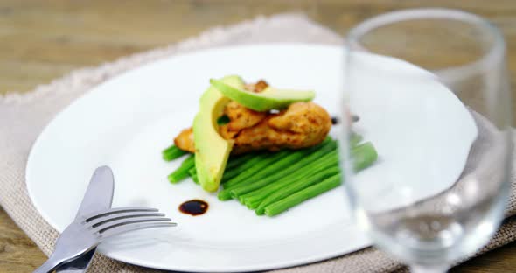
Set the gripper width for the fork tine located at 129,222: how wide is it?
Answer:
0.003 m
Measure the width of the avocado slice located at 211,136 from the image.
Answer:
0.023 m
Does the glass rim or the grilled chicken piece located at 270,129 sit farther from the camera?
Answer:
the grilled chicken piece
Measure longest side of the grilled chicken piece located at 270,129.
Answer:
0.093 m
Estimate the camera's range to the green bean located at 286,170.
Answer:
0.609 m
